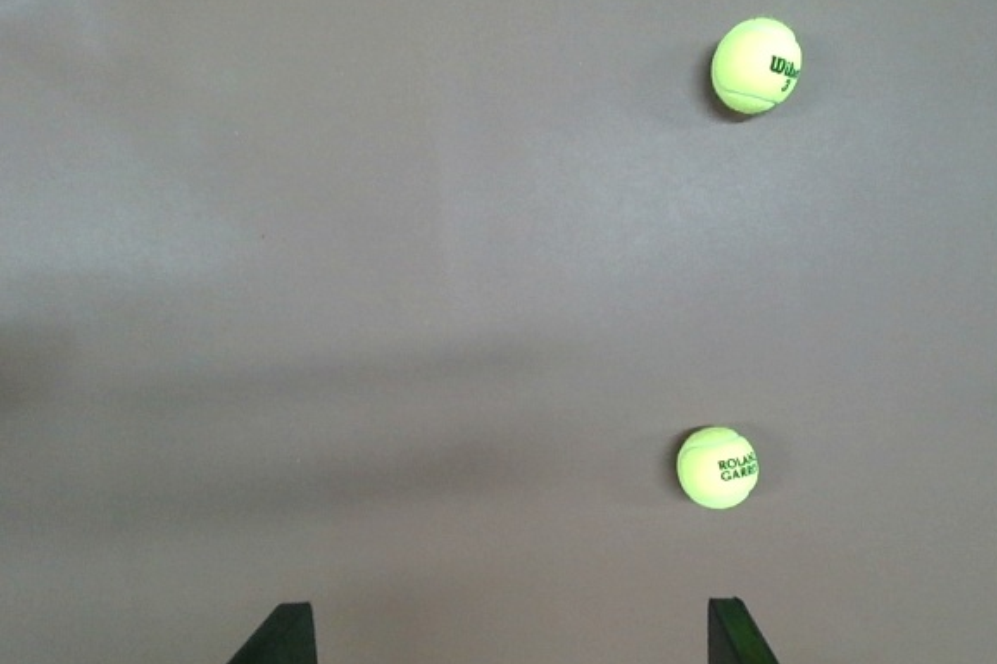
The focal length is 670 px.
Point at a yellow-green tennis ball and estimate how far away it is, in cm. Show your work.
Pixel: (756, 59)
Edge pixels: (756, 18), (756, 112)
Size in pixels = 112 − 18 = 94 px
Actual size ≈ 6.6 cm
Distance = focal length × actual size ÷ size in pixels = 670 × 6.6 ÷ 94 = 47.0 cm
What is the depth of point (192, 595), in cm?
63.0
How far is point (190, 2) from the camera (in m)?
0.55
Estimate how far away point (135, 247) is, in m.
0.58
